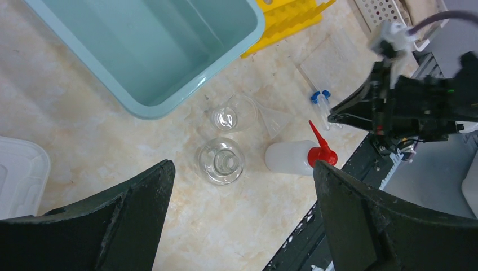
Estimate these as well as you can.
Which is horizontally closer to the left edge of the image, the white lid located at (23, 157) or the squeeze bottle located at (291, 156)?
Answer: The white lid
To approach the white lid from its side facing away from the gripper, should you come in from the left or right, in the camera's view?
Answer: Left
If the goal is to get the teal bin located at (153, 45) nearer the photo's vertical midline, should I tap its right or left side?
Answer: Left
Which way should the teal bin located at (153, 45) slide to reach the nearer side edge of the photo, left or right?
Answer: Left
